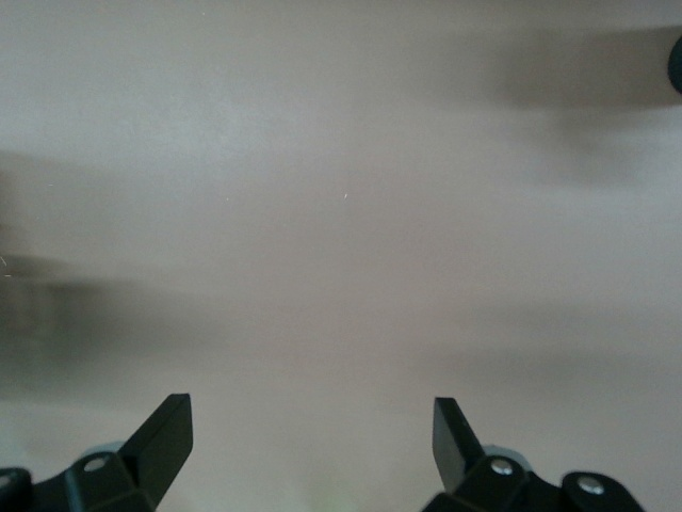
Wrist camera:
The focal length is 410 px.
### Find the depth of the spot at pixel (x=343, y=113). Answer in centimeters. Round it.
57 centimeters

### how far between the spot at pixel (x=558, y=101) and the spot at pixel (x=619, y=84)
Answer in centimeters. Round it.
8 centimeters

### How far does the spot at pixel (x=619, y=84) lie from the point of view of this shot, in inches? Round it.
21 inches

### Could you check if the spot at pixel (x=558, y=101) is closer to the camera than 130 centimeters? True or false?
True

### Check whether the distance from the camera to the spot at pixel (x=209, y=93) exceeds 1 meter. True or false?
False

